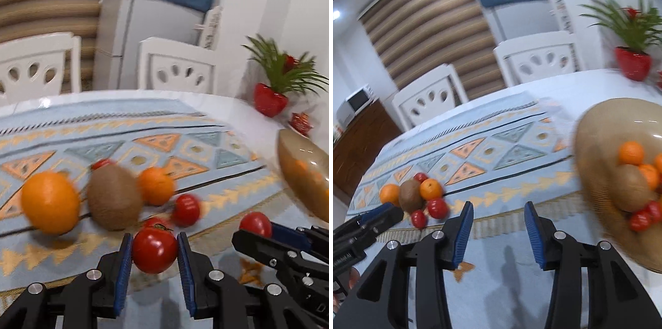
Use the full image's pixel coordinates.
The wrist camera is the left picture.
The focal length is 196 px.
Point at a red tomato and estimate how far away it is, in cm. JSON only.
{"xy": [154, 257], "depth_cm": 10.6}
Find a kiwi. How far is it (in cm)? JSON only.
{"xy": [114, 196], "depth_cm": 16.1}
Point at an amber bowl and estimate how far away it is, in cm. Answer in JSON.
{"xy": [312, 177], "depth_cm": 22.8}
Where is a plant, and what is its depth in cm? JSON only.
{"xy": [269, 98], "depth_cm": 59.1}
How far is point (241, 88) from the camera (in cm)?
69.9
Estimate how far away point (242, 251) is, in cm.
13.0
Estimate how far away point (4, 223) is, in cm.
15.5
